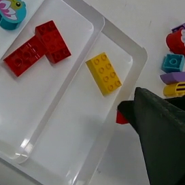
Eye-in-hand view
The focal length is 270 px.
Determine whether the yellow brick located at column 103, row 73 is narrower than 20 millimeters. No.
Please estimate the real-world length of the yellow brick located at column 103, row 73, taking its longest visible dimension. 64 millimeters.
